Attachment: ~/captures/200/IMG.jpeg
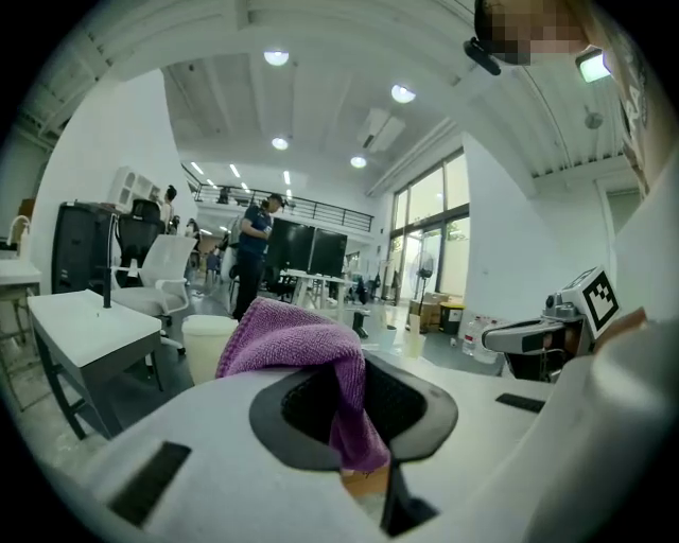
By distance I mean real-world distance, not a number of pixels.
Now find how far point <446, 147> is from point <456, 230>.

8.2 ft

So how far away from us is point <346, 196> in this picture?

22.3 ft

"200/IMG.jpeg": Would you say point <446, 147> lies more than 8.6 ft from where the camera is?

yep

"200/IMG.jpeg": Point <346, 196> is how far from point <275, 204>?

18.7 ft

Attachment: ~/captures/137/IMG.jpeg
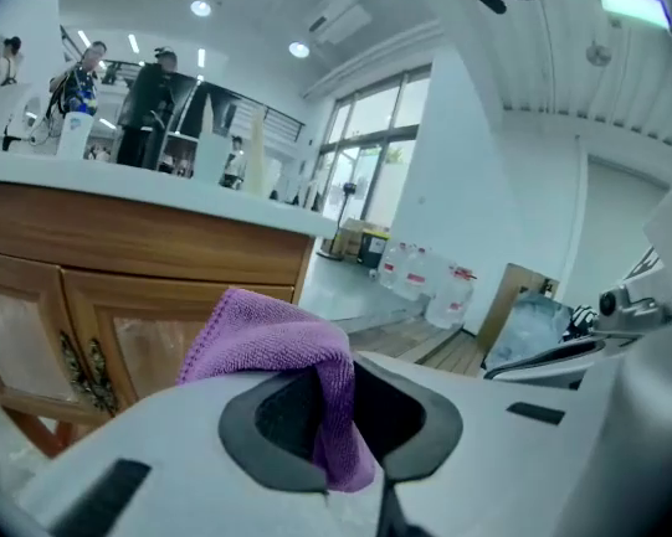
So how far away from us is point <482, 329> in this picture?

5.7 ft

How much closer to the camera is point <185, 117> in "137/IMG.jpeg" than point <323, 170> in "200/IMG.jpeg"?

17.8 ft

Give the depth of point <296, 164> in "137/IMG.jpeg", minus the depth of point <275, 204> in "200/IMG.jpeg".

12.8 ft

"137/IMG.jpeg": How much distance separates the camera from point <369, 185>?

12.2 ft

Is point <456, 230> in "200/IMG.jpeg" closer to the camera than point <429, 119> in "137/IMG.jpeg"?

nope

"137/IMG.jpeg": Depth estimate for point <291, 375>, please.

0.2 ft

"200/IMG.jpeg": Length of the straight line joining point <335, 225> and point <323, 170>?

8.4 ft

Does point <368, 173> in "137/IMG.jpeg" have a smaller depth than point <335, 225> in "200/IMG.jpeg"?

yep

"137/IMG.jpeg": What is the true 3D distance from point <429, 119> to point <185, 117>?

10.7 ft

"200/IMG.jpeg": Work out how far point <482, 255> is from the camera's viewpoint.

7.7 ft

